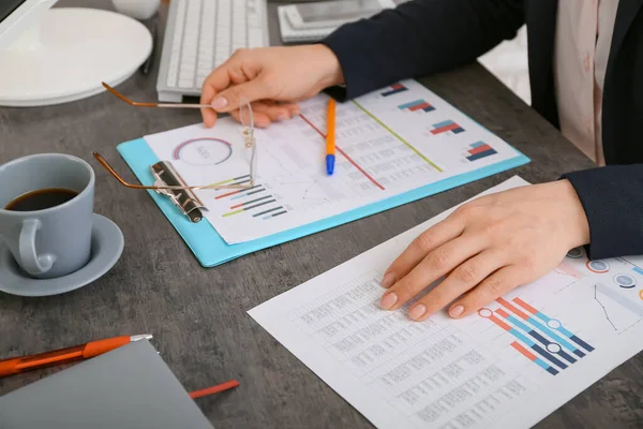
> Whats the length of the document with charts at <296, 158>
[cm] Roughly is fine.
28 cm
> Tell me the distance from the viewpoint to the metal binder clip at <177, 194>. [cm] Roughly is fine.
84 cm
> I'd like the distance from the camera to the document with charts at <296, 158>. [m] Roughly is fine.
0.89 m
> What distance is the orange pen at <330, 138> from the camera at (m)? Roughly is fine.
0.91 m
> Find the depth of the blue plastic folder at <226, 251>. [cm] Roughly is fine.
79 cm
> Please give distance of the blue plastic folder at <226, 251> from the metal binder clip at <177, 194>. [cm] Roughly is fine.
8 cm
